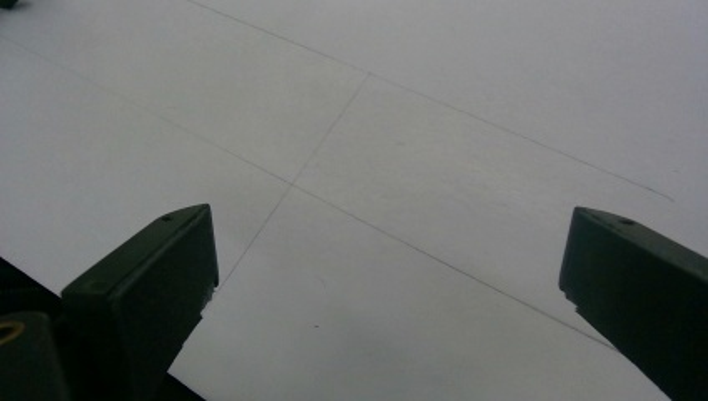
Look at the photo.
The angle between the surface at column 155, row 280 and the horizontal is 88 degrees.
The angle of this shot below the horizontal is 66 degrees.
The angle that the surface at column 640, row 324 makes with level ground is 84 degrees.
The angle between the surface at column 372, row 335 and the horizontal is 0 degrees.
